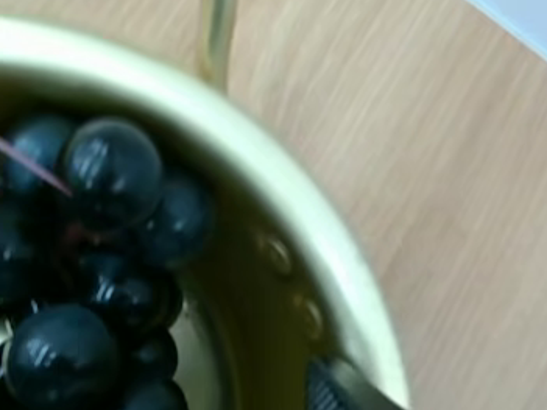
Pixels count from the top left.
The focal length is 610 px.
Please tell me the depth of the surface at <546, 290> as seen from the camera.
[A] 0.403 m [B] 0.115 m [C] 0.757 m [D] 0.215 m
D
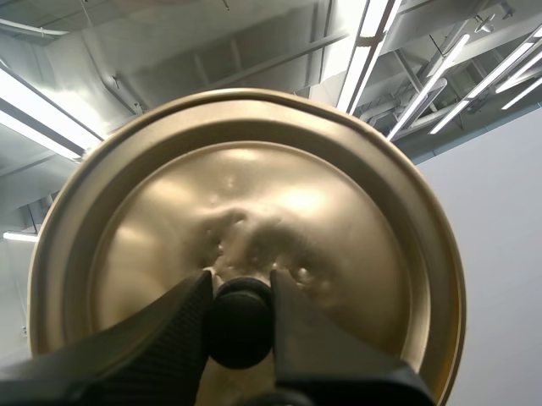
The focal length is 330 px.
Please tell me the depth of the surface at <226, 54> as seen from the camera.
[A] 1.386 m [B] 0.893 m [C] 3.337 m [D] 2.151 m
D
